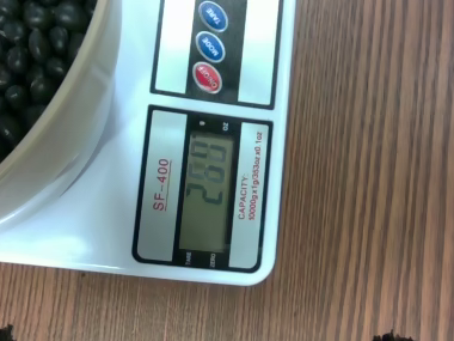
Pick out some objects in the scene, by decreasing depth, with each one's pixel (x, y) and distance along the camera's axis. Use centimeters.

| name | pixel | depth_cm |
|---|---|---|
| black bean | [16, 31] | 13.3 |
| black bean | [59, 37] | 13.2 |
| black bean | [55, 68] | 13.1 |
| black bean | [40, 47] | 13.0 |
| black bean | [18, 58] | 13.0 |
| black bean | [42, 90] | 12.9 |
| black bean | [16, 96] | 12.8 |

